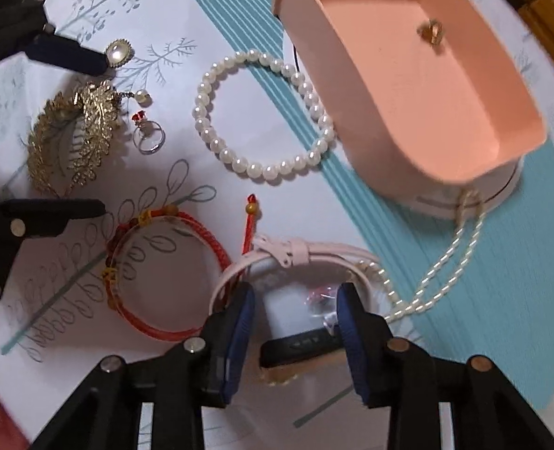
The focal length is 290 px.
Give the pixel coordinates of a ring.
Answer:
[149,137]

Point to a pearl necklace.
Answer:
(448, 268)

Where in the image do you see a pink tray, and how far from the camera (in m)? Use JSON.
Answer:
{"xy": [317, 49], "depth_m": 0.120}

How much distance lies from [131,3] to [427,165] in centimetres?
23.2

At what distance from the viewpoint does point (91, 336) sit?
0.121m

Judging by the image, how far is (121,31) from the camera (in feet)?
0.452

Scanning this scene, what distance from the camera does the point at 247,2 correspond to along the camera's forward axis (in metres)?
0.148

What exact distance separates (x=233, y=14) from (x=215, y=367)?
0.621ft

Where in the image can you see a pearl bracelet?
[264,114]

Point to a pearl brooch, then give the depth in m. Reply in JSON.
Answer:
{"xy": [119, 53], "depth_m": 0.136}

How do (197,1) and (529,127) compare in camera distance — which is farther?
(197,1)

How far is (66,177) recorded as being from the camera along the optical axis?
12.7 centimetres

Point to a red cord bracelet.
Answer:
[168,273]

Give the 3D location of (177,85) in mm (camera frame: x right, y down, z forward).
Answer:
(-56, -76, 138)

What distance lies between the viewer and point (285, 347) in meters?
0.122

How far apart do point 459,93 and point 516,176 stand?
0.252 feet

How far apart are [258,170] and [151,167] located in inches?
2.16

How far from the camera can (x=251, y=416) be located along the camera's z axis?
0.125 meters

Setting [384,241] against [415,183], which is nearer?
[415,183]

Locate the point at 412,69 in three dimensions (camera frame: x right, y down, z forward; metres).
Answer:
(0.088, -0.102, 0.152)

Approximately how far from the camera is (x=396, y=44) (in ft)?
0.502

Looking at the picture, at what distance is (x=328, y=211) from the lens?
0.139 m

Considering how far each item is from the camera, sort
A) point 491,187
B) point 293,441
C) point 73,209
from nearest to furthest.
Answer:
point 73,209
point 293,441
point 491,187
